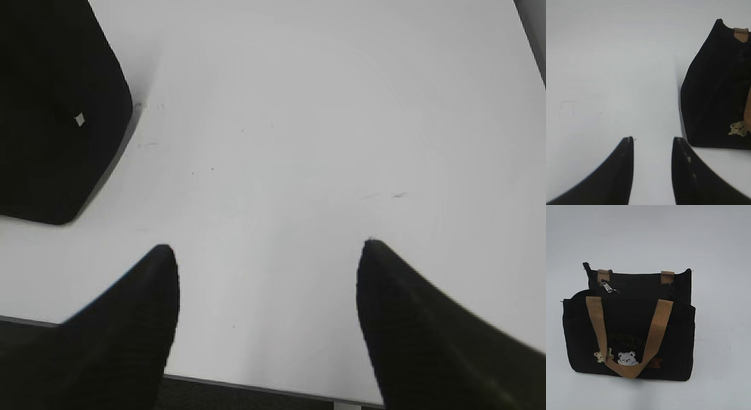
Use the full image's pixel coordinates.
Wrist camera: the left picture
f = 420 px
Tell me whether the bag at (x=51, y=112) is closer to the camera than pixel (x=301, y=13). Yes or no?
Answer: yes
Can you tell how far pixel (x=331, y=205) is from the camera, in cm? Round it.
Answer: 40 cm
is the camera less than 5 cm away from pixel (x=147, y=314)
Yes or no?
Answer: no
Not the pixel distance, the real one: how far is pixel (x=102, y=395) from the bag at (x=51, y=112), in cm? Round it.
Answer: 33 cm
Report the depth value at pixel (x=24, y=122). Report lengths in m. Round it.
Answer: 0.32 m
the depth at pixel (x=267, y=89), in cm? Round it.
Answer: 48 cm
